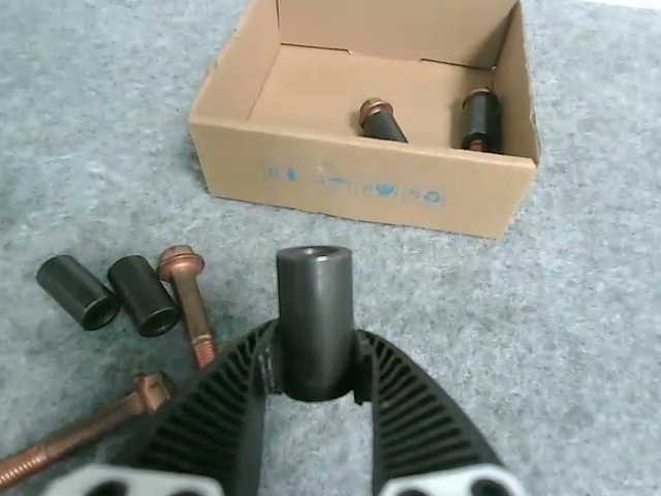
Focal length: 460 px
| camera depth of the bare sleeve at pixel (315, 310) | 4.4 in |
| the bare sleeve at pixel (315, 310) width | 0.7 in |
